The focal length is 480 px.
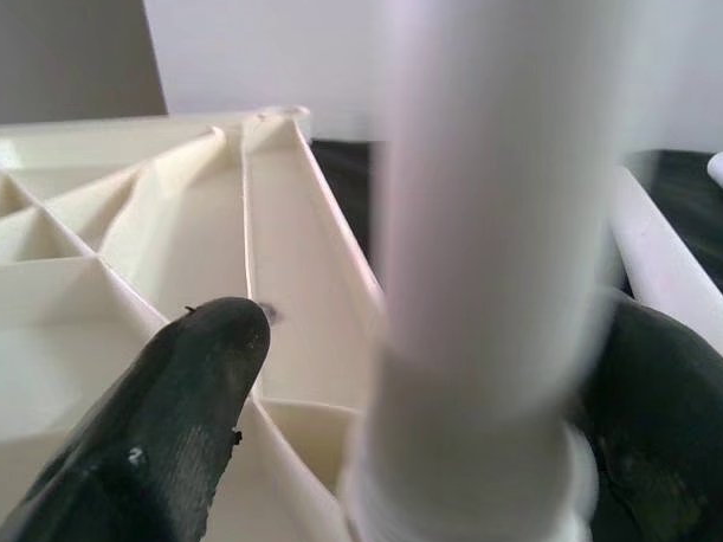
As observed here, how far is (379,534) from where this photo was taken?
0.251ft

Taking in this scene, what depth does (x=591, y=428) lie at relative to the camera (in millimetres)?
74

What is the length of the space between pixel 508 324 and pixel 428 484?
0.028 m

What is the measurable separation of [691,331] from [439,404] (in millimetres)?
39

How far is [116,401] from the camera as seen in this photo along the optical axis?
0.204 feet

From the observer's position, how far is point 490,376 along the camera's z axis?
0.069 metres

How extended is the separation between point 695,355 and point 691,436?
11 millimetres

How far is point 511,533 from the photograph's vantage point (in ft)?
0.231

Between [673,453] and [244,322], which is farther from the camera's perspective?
[244,322]

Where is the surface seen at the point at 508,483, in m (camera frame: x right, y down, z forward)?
(0.022, 0.032, 0.071)

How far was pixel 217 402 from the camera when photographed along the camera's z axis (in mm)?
73

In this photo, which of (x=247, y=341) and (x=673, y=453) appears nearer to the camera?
(x=673, y=453)

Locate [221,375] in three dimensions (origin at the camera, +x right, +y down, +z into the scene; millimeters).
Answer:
(-22, 17, 76)

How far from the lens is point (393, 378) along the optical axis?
0.258 ft

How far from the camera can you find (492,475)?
71 millimetres

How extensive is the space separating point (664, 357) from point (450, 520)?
0.127 ft

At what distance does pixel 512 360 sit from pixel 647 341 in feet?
0.066

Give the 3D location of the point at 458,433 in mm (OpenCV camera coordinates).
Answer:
(15, 24, 71)

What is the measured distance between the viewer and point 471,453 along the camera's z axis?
2.80 inches
